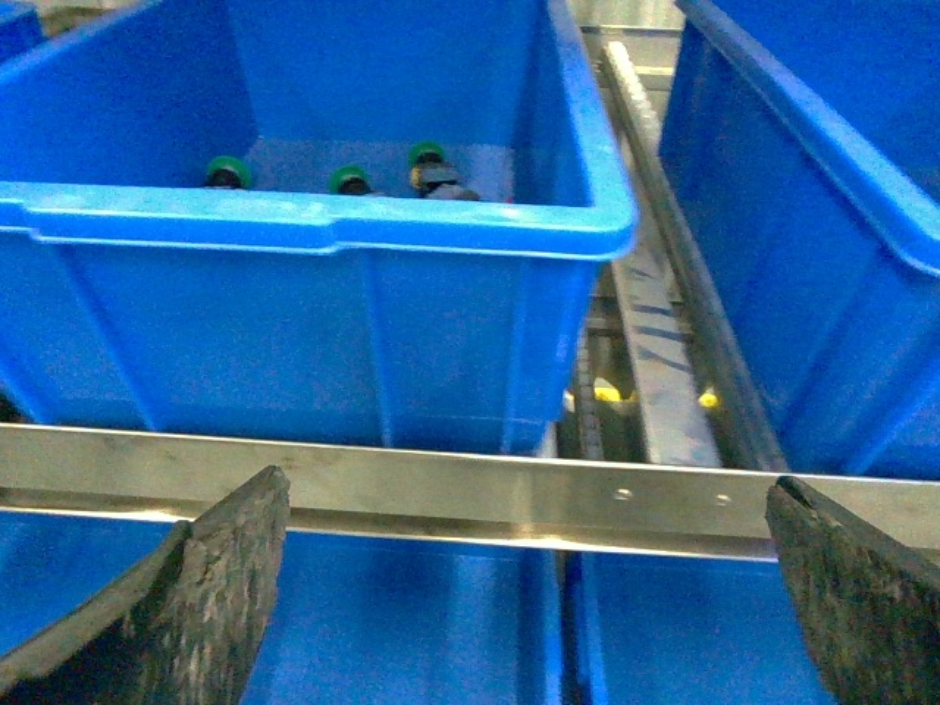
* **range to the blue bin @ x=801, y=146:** 13 inches
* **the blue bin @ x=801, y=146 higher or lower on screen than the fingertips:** higher
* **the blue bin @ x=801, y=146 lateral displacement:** right by 7 inches
